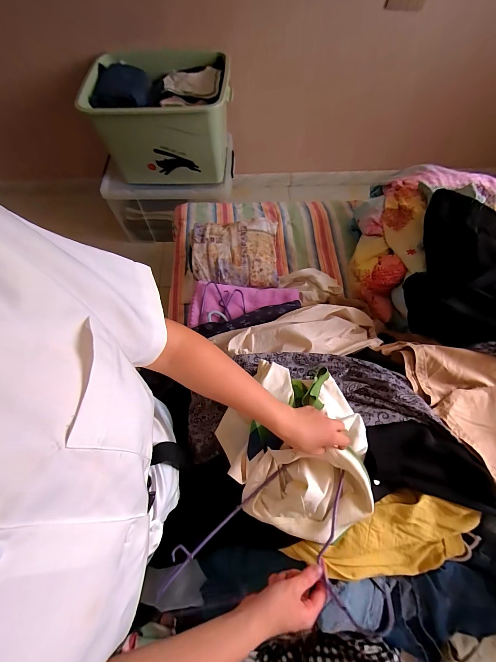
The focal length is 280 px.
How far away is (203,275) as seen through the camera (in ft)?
2.965

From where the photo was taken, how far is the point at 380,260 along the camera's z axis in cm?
88.1

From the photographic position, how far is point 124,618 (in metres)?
0.226

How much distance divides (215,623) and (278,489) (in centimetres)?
20.1

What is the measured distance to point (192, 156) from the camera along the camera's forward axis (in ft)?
4.143

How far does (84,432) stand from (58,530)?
0.195 feet

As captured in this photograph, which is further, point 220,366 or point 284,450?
point 284,450

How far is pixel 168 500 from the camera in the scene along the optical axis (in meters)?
0.405

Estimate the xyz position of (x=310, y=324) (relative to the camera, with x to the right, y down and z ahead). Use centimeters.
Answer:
(16.6, -1.8, 76.1)

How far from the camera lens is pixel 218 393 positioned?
0.405 meters

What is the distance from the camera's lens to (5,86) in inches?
43.24

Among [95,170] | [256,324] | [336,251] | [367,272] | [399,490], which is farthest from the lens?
[95,170]

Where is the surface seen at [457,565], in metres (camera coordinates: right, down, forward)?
(0.390, 0.438, 0.529)

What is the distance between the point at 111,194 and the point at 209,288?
93.8cm

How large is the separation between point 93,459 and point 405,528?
562 mm

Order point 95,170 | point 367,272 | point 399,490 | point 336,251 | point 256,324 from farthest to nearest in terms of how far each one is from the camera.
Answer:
point 95,170
point 336,251
point 367,272
point 256,324
point 399,490

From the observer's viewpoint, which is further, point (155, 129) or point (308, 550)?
point (155, 129)

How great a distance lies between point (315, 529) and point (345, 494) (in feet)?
0.252

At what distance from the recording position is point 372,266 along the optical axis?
0.888m

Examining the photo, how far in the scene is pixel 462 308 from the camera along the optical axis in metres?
0.686

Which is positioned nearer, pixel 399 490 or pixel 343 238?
pixel 399 490

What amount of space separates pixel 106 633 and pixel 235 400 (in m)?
0.251

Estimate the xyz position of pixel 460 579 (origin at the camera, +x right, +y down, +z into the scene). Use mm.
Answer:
(398, 465, 531)
